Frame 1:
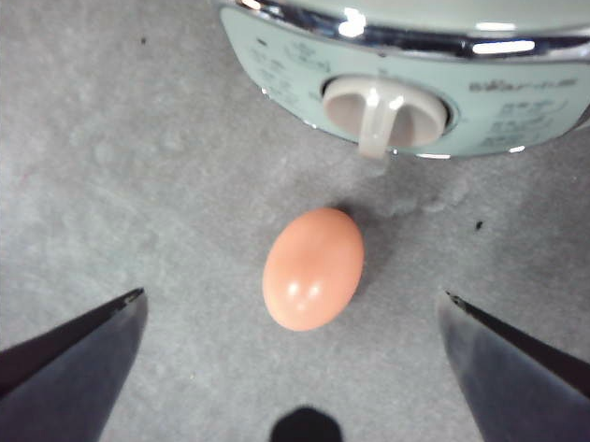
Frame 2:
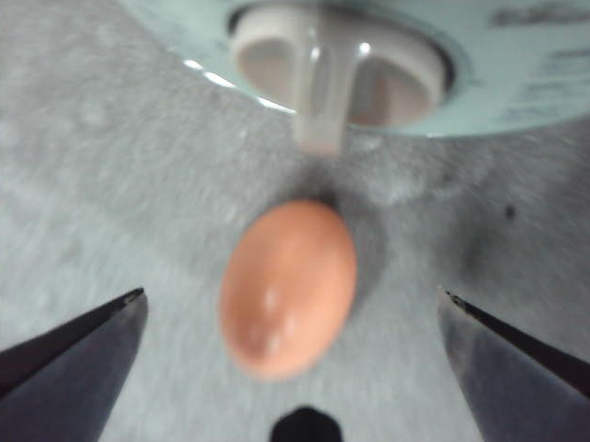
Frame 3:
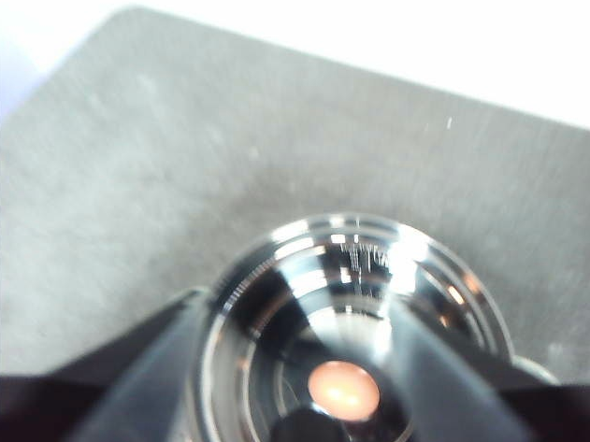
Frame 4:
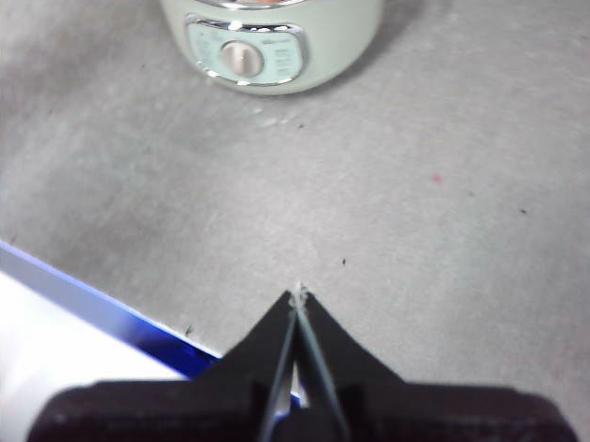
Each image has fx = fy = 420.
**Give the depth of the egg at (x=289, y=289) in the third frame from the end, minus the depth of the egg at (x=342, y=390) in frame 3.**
-25.9 cm.

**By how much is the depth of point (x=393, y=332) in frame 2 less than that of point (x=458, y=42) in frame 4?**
34.0 cm.

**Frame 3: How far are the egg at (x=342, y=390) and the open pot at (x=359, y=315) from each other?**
7.3 cm.

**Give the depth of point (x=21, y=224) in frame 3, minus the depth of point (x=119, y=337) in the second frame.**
47.2 cm.

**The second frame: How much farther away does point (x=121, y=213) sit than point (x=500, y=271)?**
3.1 cm.

